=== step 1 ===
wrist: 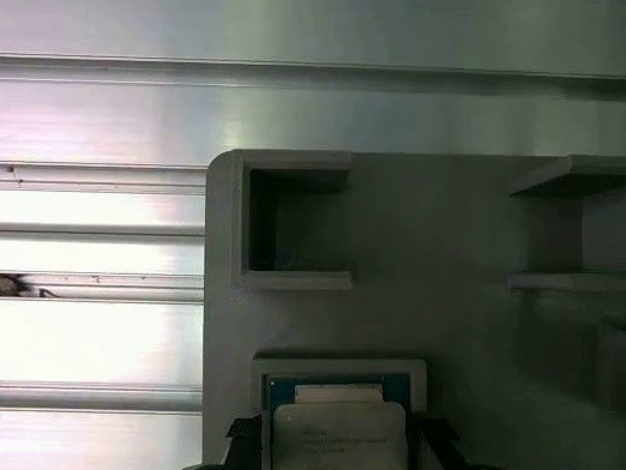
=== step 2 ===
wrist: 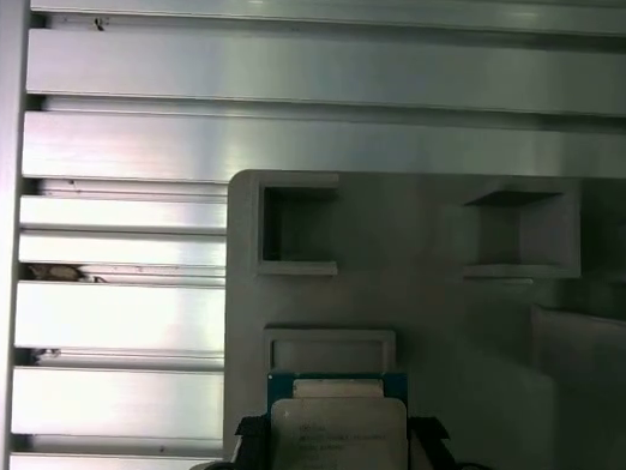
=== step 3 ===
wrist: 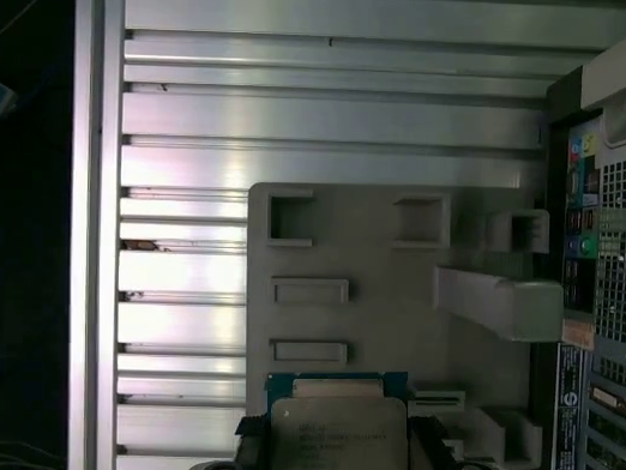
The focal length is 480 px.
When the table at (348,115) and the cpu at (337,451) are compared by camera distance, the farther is the table.
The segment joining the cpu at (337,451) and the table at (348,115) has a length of 272 mm.
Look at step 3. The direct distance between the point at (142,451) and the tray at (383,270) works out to 232 mm.
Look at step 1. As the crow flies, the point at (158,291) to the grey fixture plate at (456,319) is 107 mm.
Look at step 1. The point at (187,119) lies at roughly 175 mm from the camera.
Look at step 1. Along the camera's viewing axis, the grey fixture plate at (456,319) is 167 mm out.
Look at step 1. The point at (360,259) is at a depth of 167 mm.
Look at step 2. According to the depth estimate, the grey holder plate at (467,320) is 216 mm from the camera.
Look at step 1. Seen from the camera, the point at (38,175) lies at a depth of 174 mm.
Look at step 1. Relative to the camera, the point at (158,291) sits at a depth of 172 mm.
